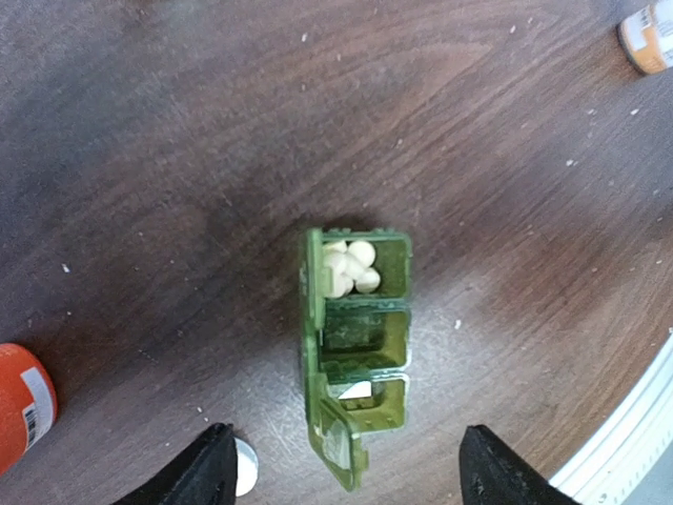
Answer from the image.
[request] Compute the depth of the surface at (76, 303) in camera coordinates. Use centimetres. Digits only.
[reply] 13.5
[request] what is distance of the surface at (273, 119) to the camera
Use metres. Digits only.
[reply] 0.149
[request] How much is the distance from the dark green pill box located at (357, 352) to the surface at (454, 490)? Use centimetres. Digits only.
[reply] 11.5
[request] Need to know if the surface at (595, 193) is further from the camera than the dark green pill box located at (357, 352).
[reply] Yes
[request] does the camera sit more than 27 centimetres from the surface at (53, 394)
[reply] No
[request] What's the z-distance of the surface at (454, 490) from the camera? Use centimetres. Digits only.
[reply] 17.6
